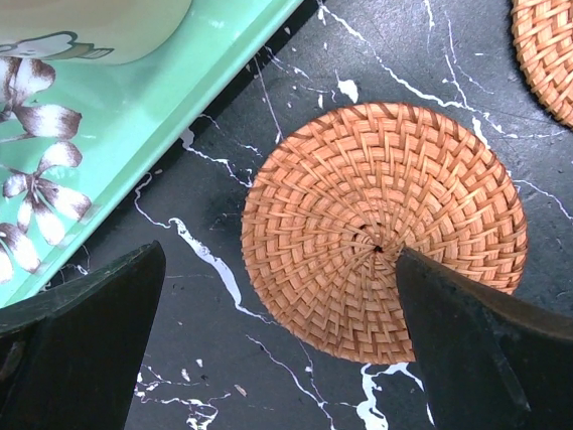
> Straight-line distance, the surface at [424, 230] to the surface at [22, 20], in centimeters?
Around 12.9cm.
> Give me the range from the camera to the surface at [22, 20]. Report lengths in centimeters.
Around 8.8cm.
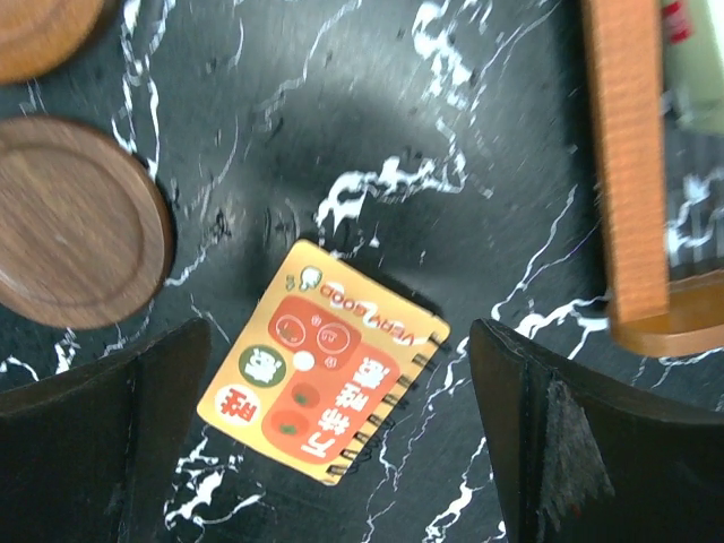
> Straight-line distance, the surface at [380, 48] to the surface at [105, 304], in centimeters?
Around 15.7cm.
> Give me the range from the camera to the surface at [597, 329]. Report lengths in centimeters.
Around 21.4cm.
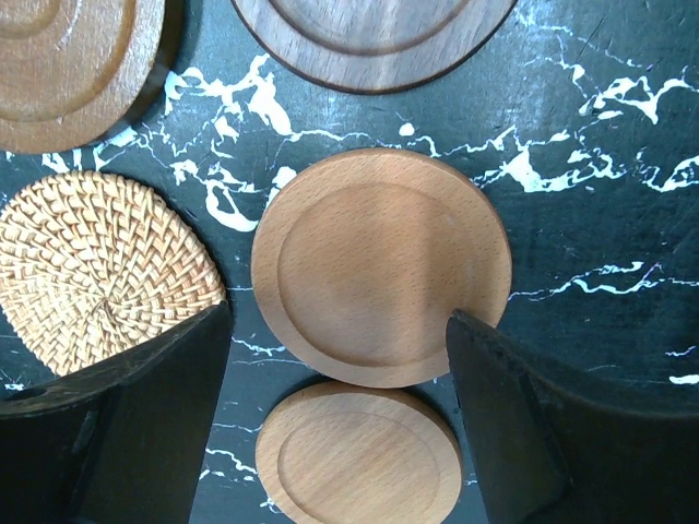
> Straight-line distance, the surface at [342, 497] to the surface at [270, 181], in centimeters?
Around 14.2cm.
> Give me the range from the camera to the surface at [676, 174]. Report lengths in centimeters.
Around 13.1cm.
